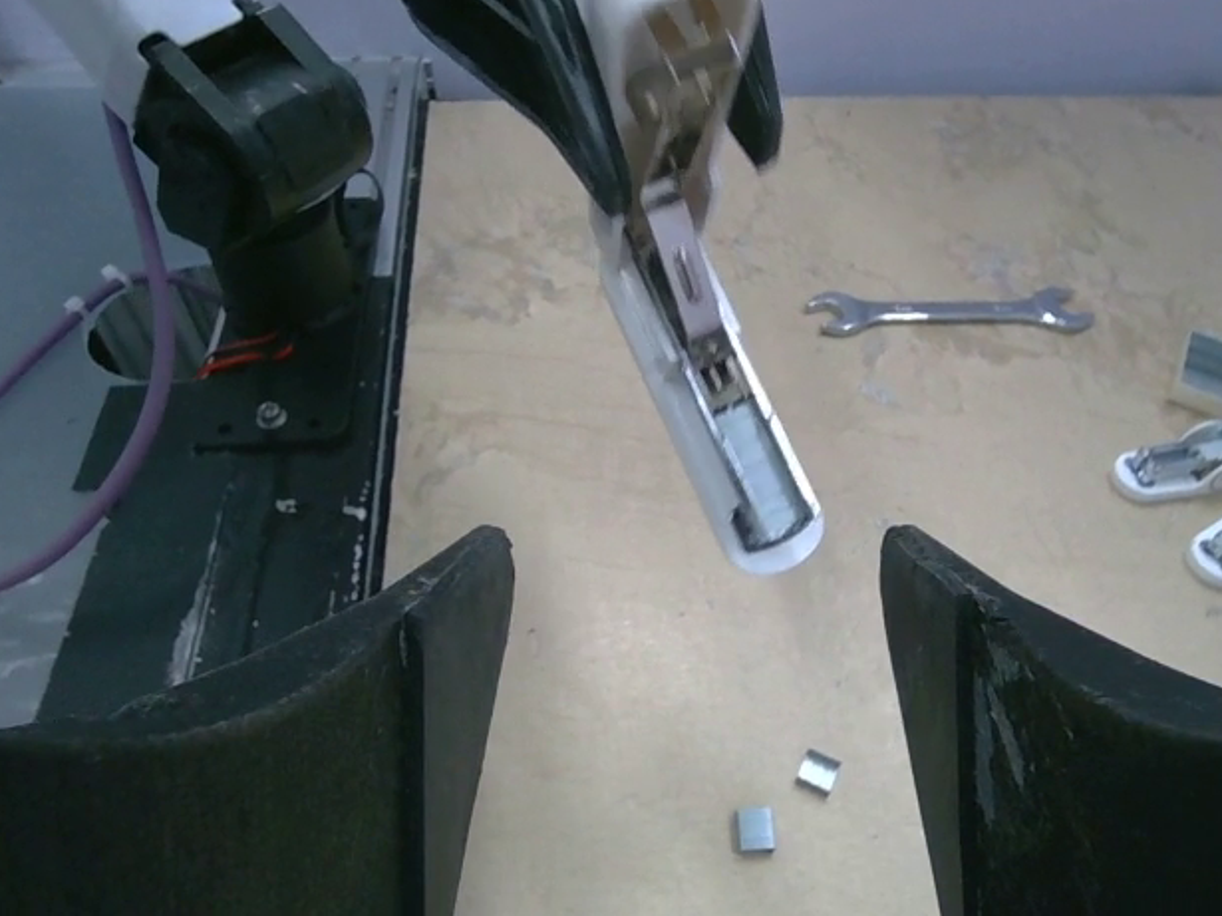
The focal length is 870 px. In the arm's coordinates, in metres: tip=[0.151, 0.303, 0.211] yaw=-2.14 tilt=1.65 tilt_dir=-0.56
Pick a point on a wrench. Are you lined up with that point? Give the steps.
Wrench: at (855, 310)
Where the gripper would land if lowered straight down: (661, 895)
Gap right in the picture ≈ 0.100 m
Gap up in the picture ≈ 0.313 m
Picture right, in the arm's axes = (cos(yaw), sin(yaw)) = (cos(-2.14), sin(-2.14)) = (-0.539, -0.842)
Picture up, in the arm's axes = (-sin(yaw), cos(yaw)) = (0.842, -0.539)
Move = gap right · picture right + gap up · picture up = 0.100 · (-0.539, -0.842) + 0.313 · (0.842, -0.539) = (0.210, -0.253) m
New position = tip + move = (0.151, 0.303) + (0.210, -0.253) = (0.361, 0.050) m
Length of the move = √(0.210² + (-0.253)²) = 0.329 m
Lined up (within 0.02 m)? 0.329 ≥ 0.02, so no
